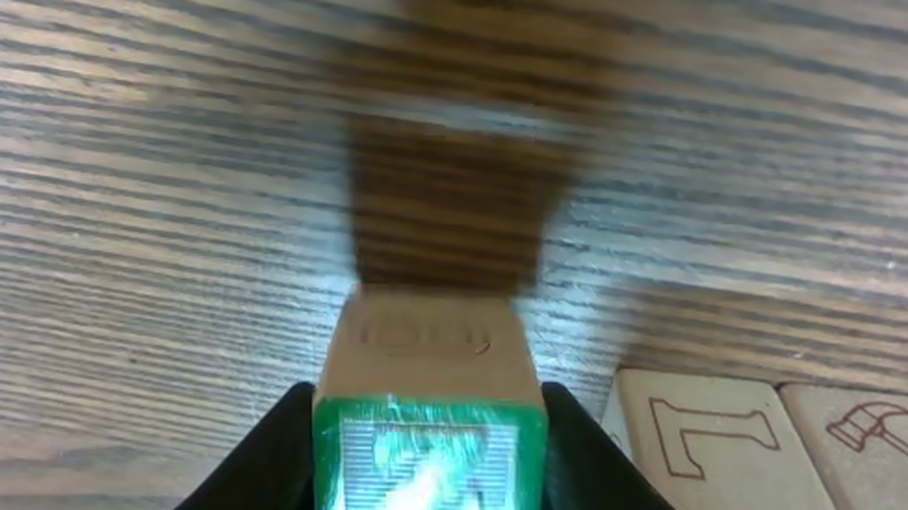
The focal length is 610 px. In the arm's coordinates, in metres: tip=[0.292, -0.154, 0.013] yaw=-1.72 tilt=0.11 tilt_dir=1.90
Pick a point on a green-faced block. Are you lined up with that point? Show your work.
Green-faced block: pixel (426, 423)
Where the gripper would land: (412, 416)
Gap right in the picture ≈ 0.003 m
Gap up in the picture ≈ 0.014 m
Picture right, in the arm's axes = (cos(yaw), sin(yaw)) = (cos(-1.72), sin(-1.72)) = (-0.149, -0.989)
Picture up, in the arm's axes = (-sin(yaw), cos(yaw)) = (0.989, -0.149)
Move = gap right × picture right + gap up × picture up = 0.003 × (-0.149, -0.989) + 0.014 × (0.989, -0.149) = (0.013, -0.005) m
Target = tip + move = (0.292, -0.154) + (0.013, -0.005) = (0.305, -0.159) m
Length of the move = √(0.013² + (-0.005)²) = 0.014 m
Lined up (within 0.02 m)? 0.014 < 0.02, so yes
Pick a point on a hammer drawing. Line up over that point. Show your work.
Hammer drawing: pixel (895, 436)
Where the gripper would land: (412, 416)
Gap right in the picture ≈ 0.082 m
Gap up in the picture ≈ -0.008 m
Picture right, in the arm's axes = (cos(yaw), sin(yaw)) = (cos(-1.72), sin(-1.72)) = (-0.149, -0.989)
Picture up, in the arm's axes = (-sin(yaw), cos(yaw)) = (0.989, -0.149)
Move = gap right × picture right + gap up × picture up = 0.082 × (-0.149, -0.989) + (-0.008) × (0.989, -0.149) = (-0.020, -0.080) m
Target = tip + move = (0.292, -0.154) + (-0.020, -0.080) = (0.272, -0.234) m
Length of the move = √((-0.020)² + (-0.080)²) = 0.082 m
Already lined up (within 0.02 m)? 0.082 ≥ 0.02, so no
